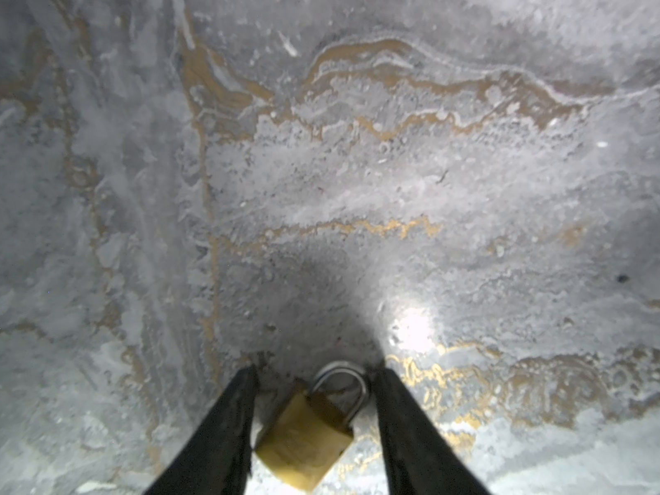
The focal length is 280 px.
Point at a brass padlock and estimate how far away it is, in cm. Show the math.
Pixel: (302, 446)
Edges: (289, 399), (349, 444)
Span in pixels = √((349 − 289)² + (444 − 399)²) = 75 px
Actual span ≈ 2.3 cm
Depth = focal length × actual span / span in pixels = 280 × 2.3 / 75 = 8.6 cm
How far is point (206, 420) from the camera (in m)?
0.07
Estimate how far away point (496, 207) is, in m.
0.09
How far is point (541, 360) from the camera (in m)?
0.10
